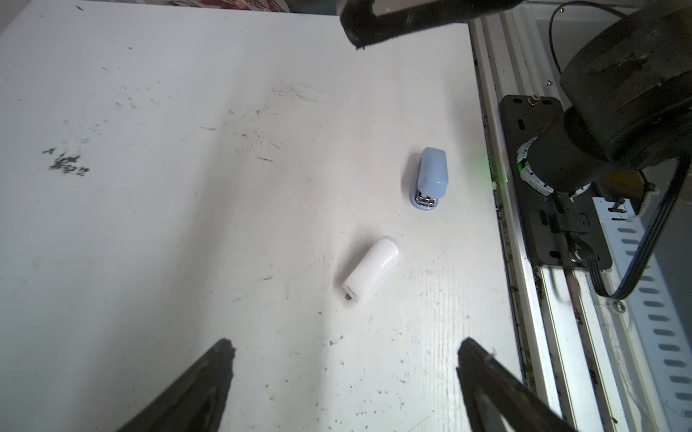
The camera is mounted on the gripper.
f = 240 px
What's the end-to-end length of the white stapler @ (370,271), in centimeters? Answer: Probably 5.8cm.
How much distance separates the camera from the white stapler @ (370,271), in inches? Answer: 8.0in or so.
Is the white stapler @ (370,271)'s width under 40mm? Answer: yes
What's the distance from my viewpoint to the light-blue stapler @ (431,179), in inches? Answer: The light-blue stapler @ (431,179) sits about 9.0in away.
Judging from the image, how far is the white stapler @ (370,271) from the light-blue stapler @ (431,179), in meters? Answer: About 0.099m apart.
